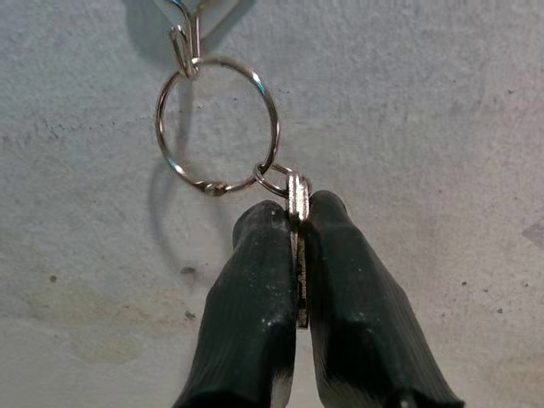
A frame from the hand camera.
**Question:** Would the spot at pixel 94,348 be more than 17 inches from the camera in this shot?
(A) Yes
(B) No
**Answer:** B

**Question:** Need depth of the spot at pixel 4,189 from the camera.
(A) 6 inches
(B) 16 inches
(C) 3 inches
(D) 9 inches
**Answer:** A

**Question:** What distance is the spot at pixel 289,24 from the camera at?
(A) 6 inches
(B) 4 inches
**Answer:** B

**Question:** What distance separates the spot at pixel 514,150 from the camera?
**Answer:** 5 inches

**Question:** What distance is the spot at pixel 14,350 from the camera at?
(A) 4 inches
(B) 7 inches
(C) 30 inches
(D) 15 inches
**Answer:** B

